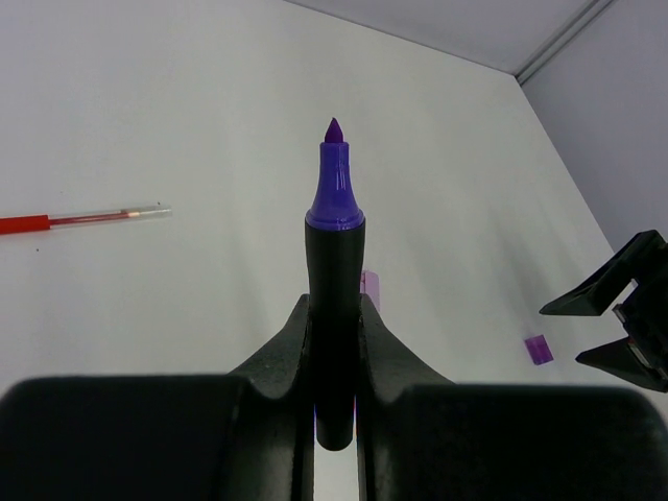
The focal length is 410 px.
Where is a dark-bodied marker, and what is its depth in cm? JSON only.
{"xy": [335, 218], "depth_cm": 10.6}
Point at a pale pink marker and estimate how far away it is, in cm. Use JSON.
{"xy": [372, 284], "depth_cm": 38.5}
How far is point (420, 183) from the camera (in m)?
0.51
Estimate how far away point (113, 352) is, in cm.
26.7
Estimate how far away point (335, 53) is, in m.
0.56
